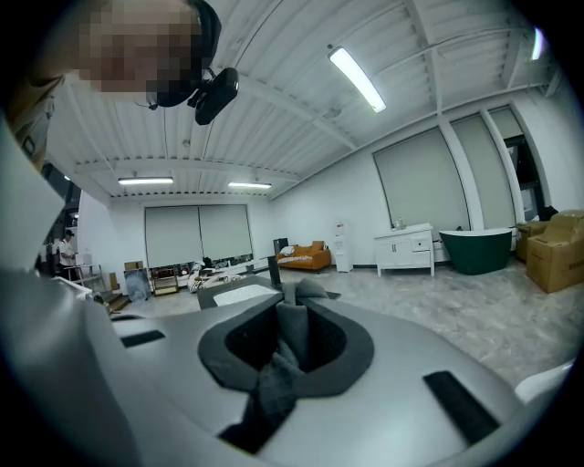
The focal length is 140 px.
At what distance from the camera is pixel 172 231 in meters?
3.67

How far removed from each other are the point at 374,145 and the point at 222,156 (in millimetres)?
3324

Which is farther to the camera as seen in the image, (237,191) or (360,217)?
(237,191)

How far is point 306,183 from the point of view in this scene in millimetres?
4185

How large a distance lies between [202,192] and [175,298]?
3361 millimetres

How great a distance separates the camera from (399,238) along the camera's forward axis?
6.510ft

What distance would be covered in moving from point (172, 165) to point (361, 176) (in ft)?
13.33

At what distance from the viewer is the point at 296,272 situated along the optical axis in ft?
12.80

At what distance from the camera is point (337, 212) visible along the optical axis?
11.374ft

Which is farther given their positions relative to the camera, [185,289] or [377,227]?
[185,289]

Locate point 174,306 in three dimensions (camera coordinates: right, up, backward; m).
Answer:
(-2.404, -1.609, -2.125)

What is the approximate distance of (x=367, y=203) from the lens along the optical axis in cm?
285.9

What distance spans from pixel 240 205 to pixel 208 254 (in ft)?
7.15

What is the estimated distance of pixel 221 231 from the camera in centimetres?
463.9

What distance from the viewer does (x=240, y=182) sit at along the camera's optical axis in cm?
319.9

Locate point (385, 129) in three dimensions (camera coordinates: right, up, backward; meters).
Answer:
(1.893, 1.974, -2.084)

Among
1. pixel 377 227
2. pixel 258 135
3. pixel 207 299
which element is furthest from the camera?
pixel 377 227

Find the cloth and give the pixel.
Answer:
[289,339]
